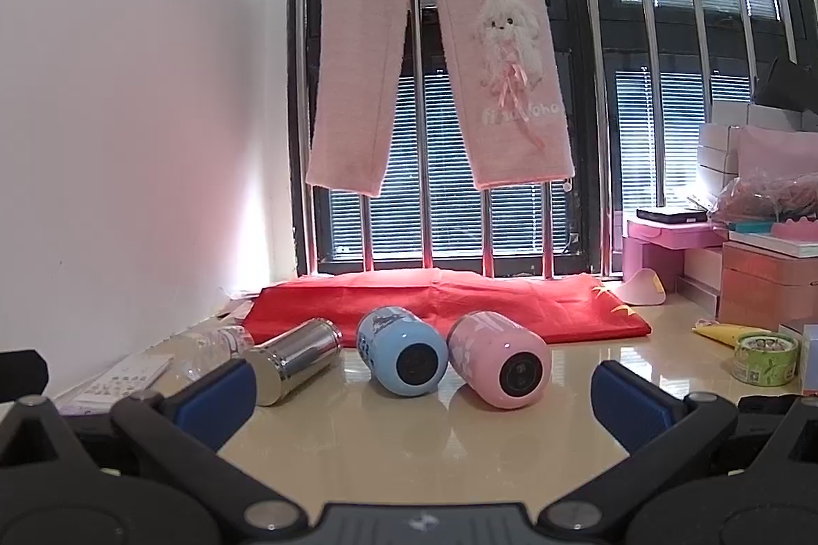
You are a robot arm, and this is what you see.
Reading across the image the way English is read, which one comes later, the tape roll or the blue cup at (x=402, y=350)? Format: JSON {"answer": "the tape roll"}
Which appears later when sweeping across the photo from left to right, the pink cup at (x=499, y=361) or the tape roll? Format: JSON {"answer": "the tape roll"}
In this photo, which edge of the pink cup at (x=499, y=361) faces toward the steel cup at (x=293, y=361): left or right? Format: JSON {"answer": "left"}
